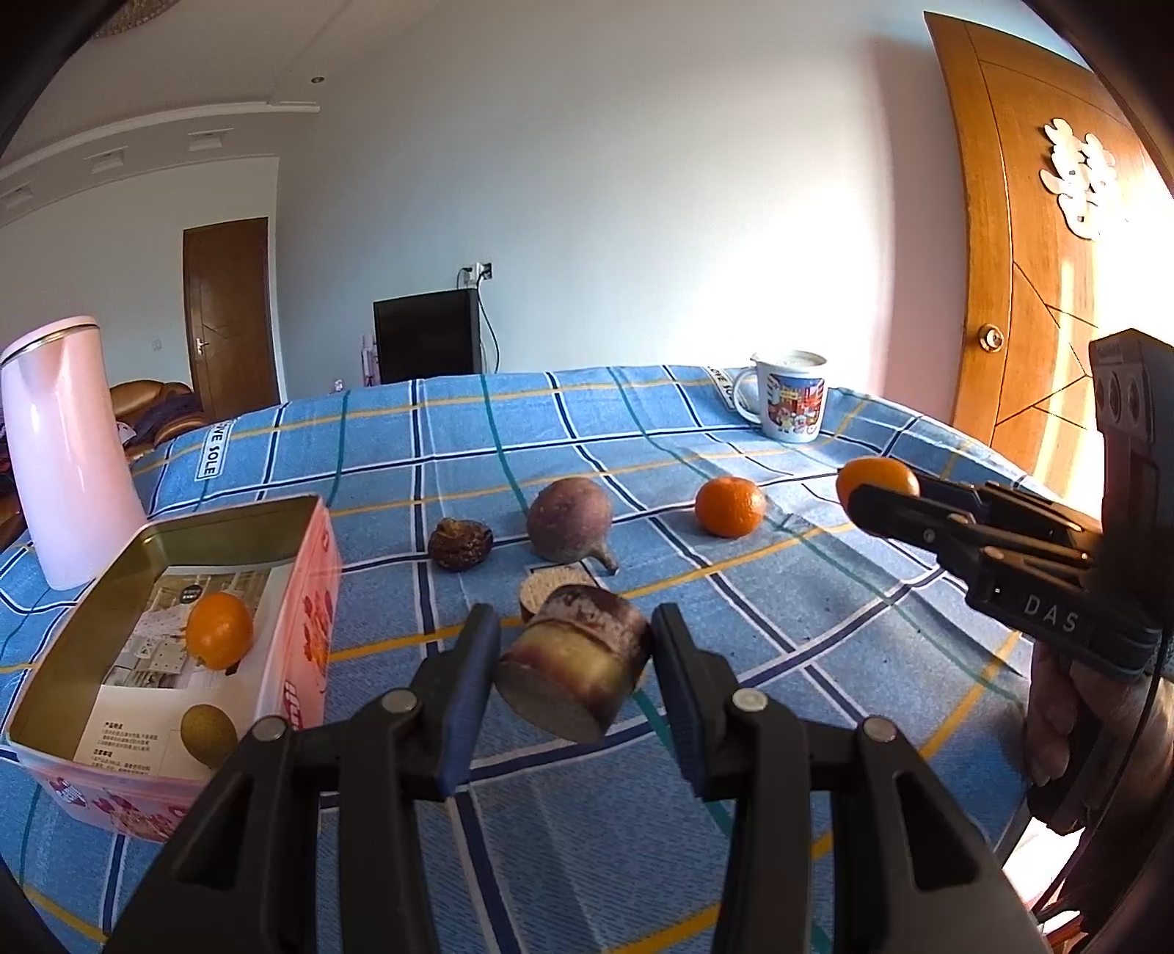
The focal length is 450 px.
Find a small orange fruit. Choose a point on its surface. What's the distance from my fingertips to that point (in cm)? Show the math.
Where the fingertips would meet: at (573, 619), depth: about 13.1 cm
Small orange fruit: at (731, 505), depth: about 27.2 cm
Forward = object depth - fingertip depth = 27.2 - 13.1 = 14.1 cm
Right of the fingertips: about 10.0 cm
Down from the fingertips: about -3.3 cm
Total distance = sqrt(forward^2 + right^2 + down^2) = sqrt(14.1^2 + 10.0^2 + (-3.3)^2) = 17.6 cm
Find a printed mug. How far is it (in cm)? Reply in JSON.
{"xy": [792, 385], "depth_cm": 44.2}
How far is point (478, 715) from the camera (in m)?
0.09
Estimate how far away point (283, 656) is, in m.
0.13
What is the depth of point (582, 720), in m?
0.10
